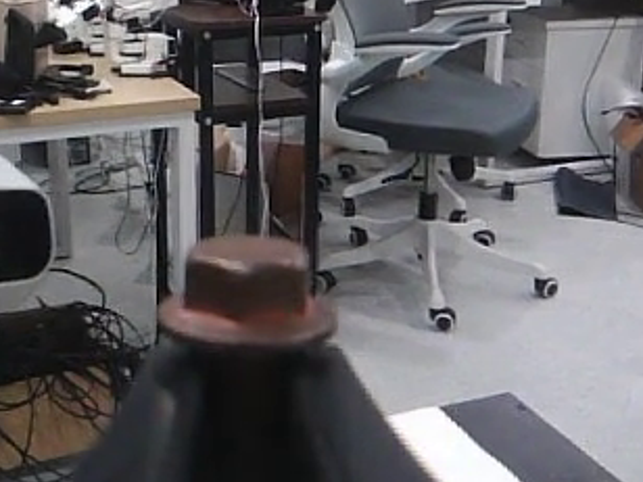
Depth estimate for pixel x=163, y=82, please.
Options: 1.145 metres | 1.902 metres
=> 1.902 metres
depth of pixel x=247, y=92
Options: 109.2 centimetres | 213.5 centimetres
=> 213.5 centimetres
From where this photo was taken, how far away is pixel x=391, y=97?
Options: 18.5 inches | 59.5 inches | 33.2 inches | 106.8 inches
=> 106.8 inches
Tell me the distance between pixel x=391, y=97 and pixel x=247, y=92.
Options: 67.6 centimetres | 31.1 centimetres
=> 67.6 centimetres
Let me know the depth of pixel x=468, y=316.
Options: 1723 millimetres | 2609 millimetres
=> 2609 millimetres
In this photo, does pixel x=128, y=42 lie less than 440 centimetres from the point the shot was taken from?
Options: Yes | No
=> Yes
